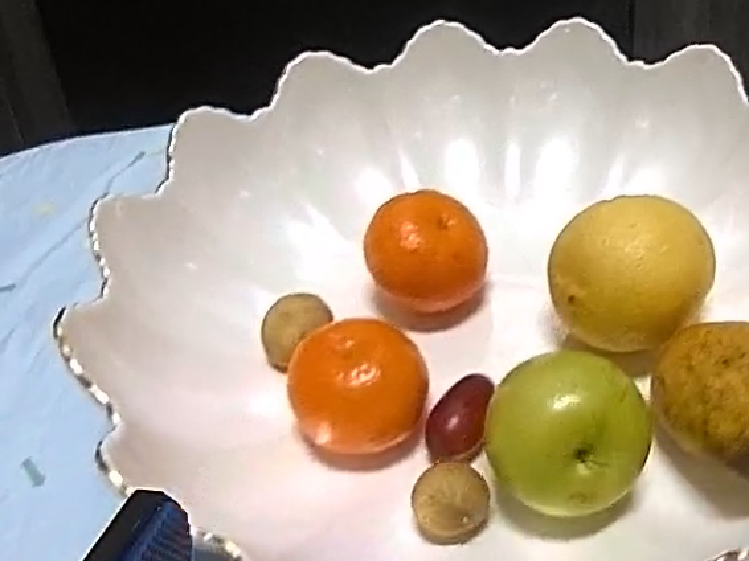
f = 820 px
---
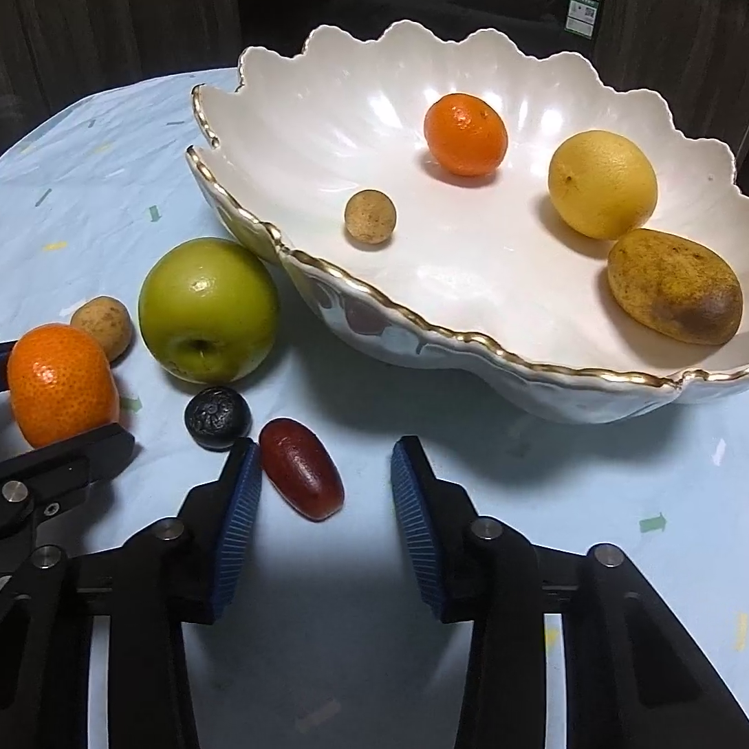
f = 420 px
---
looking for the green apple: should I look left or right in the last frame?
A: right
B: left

B

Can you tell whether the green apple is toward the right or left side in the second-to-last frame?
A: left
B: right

B

